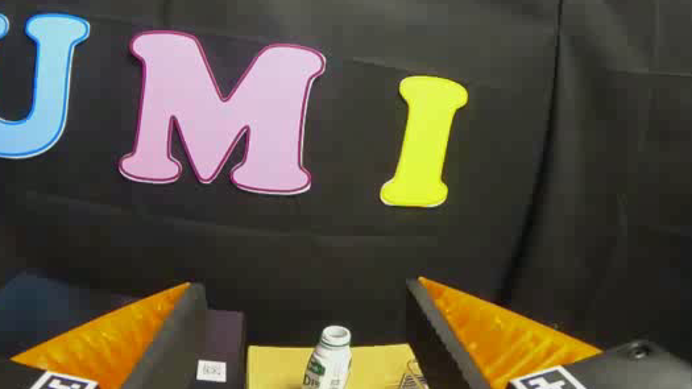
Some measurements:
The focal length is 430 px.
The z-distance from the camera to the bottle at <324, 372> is 20.7 inches.
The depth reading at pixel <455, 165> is 36.5 inches.
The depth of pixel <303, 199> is 32.9 inches.
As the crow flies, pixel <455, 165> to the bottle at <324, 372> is 23.0 inches.
